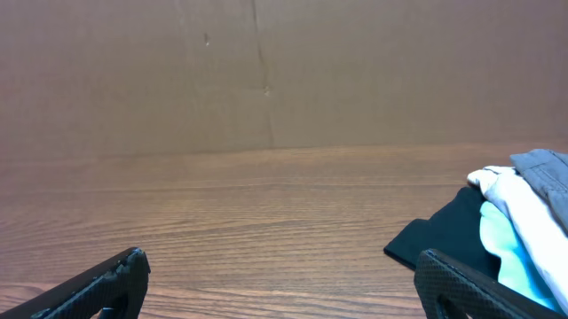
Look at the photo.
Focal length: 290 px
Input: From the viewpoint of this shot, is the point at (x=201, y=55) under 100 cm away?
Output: yep
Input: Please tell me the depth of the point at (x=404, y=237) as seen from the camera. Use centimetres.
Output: 35.3 cm
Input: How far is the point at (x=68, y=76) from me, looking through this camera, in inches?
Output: 24.2 in
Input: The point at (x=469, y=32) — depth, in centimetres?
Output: 49.8 cm
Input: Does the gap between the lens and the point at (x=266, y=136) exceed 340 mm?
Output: yep
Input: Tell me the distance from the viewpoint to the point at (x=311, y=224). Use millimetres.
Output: 400 mm
